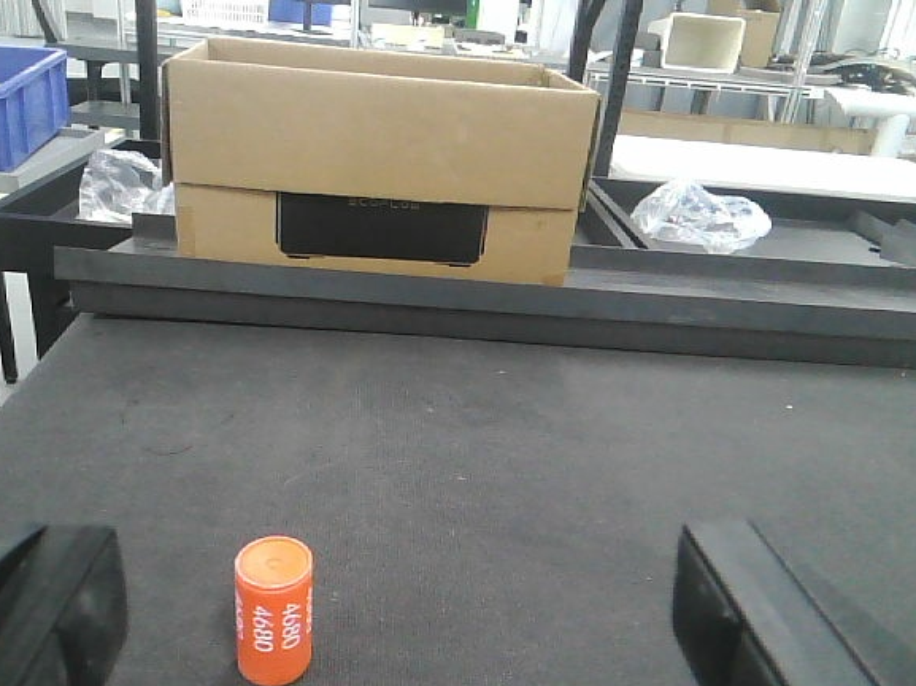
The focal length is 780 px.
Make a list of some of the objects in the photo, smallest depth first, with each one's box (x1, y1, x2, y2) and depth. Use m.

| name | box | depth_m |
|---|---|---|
| brown cardboard box | [165, 38, 598, 284] | 0.851 |
| clear plastic bag | [79, 149, 175, 224] | 1.377 |
| clear plastic bag | [632, 179, 772, 254] | 1.663 |

